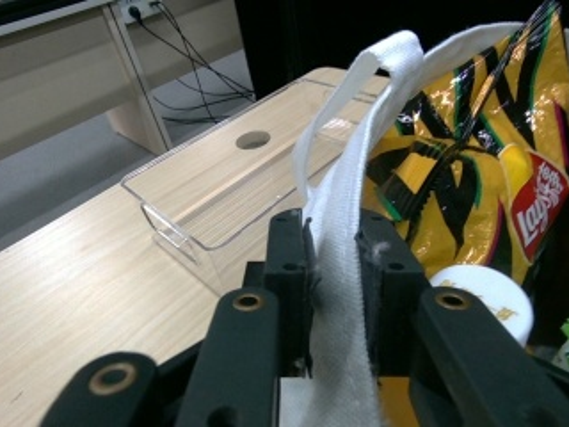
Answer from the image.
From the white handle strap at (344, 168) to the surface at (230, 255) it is 0.202 metres.
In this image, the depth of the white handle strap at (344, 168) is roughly 0.104 metres.
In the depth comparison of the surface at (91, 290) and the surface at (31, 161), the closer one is the surface at (91, 290).
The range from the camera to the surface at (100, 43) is 1.445 metres.
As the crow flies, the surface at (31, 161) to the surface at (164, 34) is 1.068 metres.
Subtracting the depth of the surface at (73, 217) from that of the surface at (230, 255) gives -0.176 metres.
